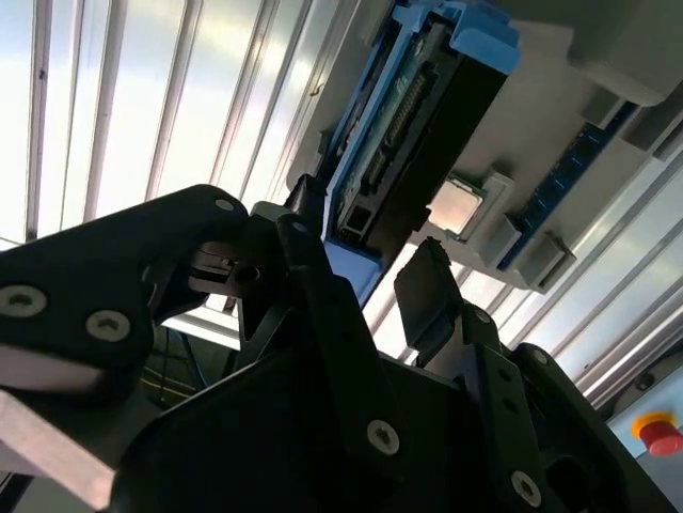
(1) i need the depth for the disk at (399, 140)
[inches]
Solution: 4.8
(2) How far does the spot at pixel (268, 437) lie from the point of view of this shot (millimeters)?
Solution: 65
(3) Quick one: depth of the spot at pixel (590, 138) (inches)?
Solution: 9.9
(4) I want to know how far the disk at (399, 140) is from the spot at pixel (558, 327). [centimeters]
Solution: 30.7
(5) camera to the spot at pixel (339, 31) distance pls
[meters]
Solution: 0.246
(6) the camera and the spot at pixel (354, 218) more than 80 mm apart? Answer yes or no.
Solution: Yes
